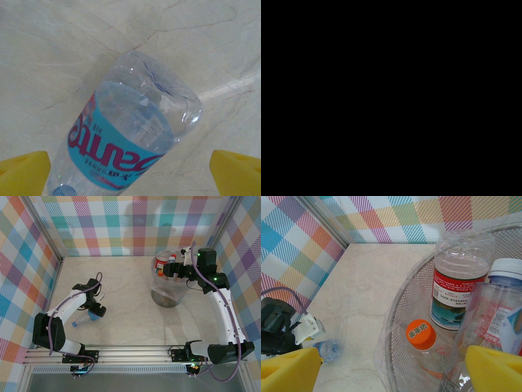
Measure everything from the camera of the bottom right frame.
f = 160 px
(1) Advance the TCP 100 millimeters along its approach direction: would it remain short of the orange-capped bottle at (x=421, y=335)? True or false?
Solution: false
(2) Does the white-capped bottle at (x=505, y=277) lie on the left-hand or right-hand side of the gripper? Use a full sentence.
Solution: Relative to my fingers, the white-capped bottle at (x=505, y=277) is on my right.
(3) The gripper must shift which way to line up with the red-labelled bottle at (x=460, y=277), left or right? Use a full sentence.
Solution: The side of the gripper that the red-labelled bottle at (x=460, y=277) is on is the right.
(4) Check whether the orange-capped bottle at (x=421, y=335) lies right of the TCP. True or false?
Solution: true
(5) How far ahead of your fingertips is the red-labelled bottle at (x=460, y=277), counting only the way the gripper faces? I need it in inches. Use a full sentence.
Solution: Projected onto the approach axis, the distance from the fingertips to the red-labelled bottle at (x=460, y=277) comes to 3.8 inches.
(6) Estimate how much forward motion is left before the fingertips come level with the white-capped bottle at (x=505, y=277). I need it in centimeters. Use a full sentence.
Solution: The forward offset of the white-capped bottle at (x=505, y=277) from the gripper's fingertips along the gripper's axis is 7.3 centimeters.
